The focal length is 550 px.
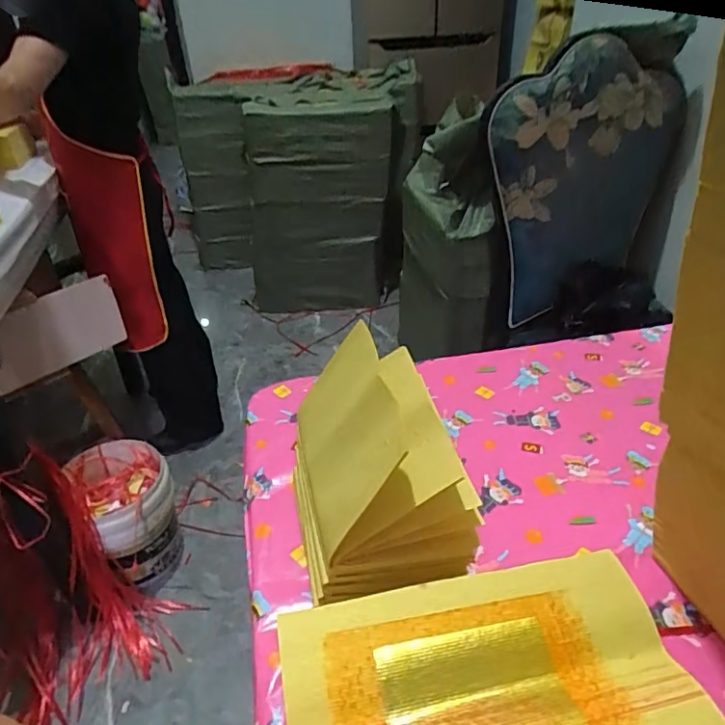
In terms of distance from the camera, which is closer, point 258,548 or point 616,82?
point 258,548

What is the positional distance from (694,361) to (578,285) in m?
0.940

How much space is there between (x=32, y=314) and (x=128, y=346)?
0.247m

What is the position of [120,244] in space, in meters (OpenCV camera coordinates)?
(-0.652, -0.317, 1.488)

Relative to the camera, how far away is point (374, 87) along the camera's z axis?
1.933m

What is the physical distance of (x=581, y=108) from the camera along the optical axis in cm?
105.9

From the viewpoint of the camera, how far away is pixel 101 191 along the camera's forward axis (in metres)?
1.382

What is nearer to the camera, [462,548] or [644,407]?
[462,548]

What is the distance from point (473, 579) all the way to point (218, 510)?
1261mm

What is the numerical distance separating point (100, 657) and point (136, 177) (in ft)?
3.740

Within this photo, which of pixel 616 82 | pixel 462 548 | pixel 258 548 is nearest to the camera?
pixel 462 548

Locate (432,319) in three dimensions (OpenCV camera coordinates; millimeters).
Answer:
(189, -116, 1496)

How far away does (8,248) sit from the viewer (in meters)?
1.174

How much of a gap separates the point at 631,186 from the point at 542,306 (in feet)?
1.025

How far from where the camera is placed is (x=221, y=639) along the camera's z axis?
47.52 inches

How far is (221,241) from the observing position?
253.0cm

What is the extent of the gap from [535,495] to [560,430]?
0.104 meters

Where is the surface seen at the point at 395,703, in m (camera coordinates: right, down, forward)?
(0.019, 0.194, 0.315)

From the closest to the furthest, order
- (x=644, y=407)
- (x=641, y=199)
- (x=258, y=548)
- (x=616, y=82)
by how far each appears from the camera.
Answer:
(x=258, y=548) < (x=644, y=407) < (x=616, y=82) < (x=641, y=199)

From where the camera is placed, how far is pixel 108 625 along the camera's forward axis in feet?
3.933

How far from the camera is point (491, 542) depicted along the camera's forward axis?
51.9 centimetres

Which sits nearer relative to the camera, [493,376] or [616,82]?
[493,376]

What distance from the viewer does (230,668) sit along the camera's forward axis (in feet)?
3.815
